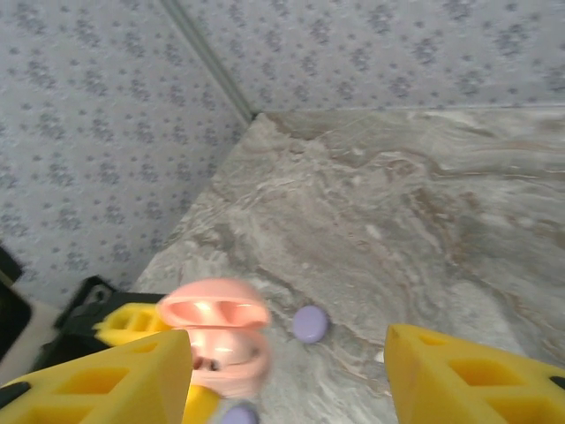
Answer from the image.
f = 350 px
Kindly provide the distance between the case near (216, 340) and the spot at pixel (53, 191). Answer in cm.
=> 64.4
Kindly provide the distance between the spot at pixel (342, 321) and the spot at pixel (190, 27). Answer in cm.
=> 69.1
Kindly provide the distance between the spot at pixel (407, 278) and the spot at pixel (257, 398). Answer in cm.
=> 24.8
